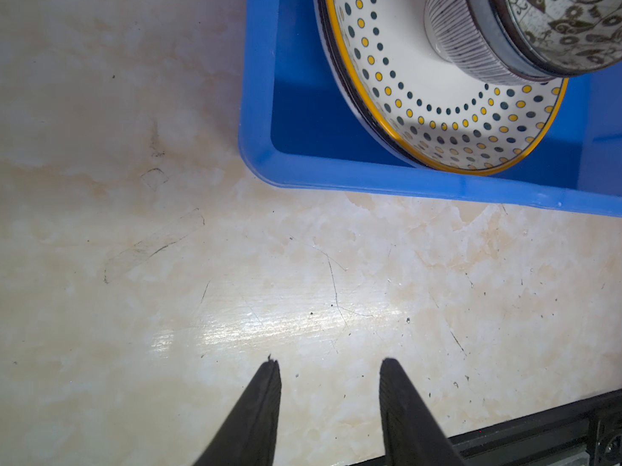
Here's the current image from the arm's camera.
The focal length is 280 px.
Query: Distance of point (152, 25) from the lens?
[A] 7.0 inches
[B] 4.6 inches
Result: [A] 7.0 inches
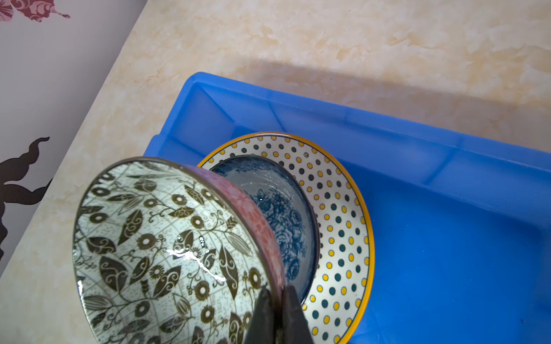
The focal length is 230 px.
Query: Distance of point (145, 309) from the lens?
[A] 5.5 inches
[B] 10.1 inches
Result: [A] 5.5 inches
